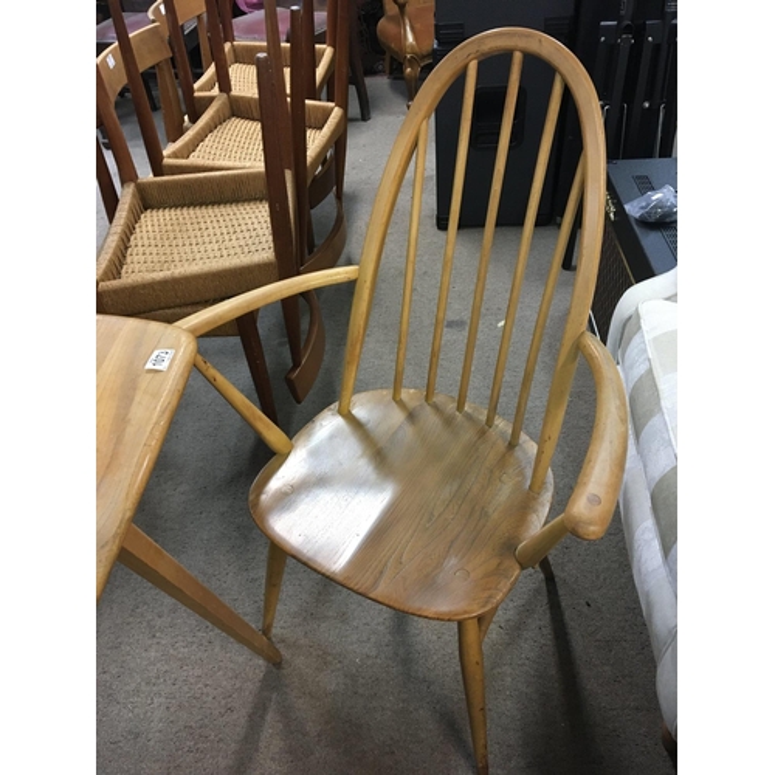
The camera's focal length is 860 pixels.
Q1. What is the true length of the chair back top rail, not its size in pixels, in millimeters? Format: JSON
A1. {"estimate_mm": 605}

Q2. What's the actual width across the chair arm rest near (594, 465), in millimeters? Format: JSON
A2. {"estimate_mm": 41}

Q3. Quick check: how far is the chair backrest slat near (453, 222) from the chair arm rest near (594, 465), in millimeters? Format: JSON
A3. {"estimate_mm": 459}

